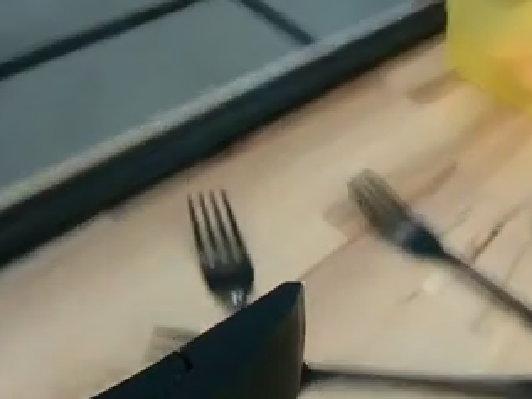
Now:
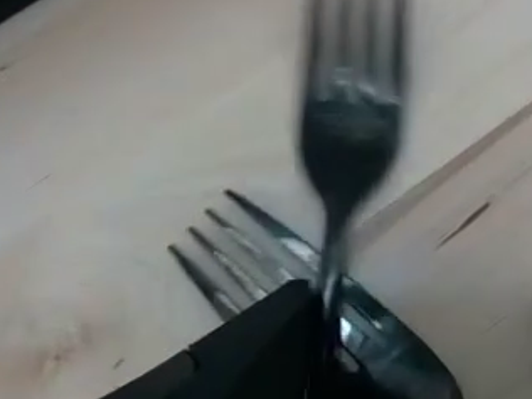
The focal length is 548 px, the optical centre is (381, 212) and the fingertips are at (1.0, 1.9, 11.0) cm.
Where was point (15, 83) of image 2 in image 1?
[68, 269]
